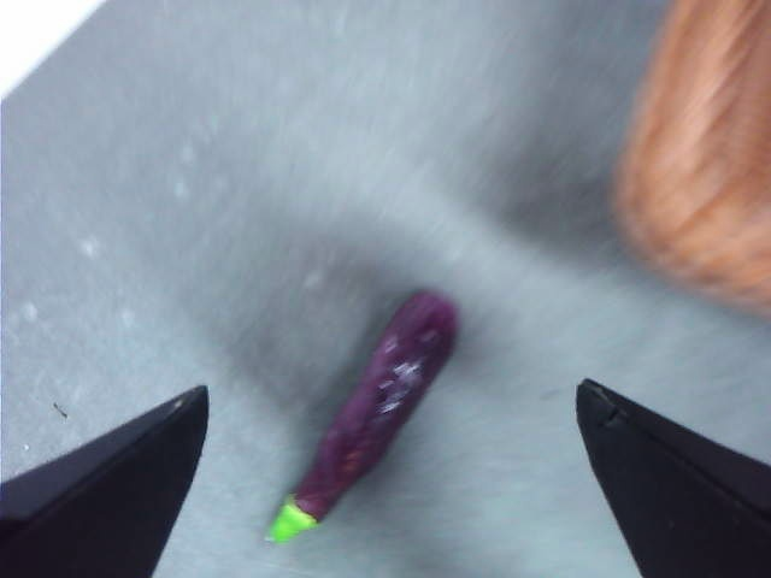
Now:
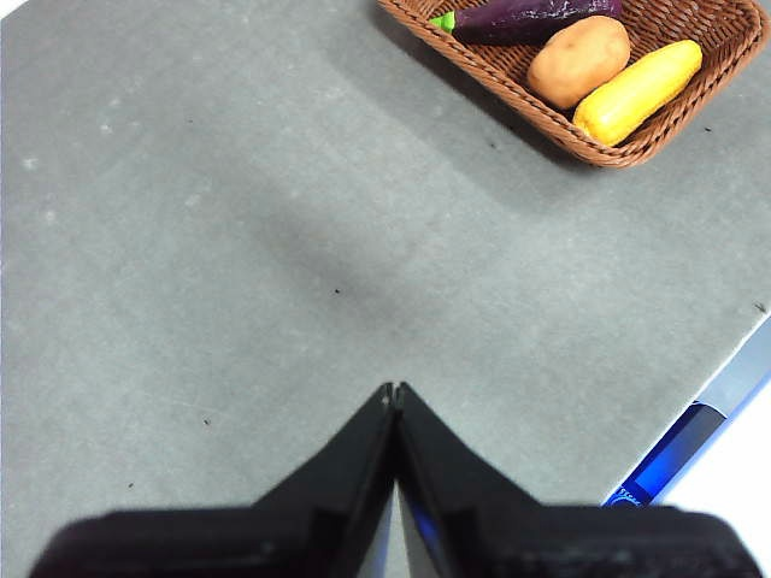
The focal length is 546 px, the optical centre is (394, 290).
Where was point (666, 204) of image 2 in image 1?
out of view
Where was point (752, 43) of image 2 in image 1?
out of view
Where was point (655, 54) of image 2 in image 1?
out of view
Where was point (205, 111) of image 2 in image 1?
[302, 157]
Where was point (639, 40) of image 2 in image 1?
out of view
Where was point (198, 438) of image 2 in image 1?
out of view
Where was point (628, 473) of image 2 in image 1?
out of view
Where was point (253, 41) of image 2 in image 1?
[349, 57]
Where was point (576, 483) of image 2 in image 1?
out of view
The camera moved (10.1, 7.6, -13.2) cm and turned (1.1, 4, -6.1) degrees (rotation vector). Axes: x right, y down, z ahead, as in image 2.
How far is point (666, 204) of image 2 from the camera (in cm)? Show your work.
Match in image 1: out of view, so can't triangulate
Depth by eye: about 46.0 cm
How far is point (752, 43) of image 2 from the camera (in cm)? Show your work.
Match in image 1: out of view, so can't triangulate
Depth by eye: about 43.4 cm
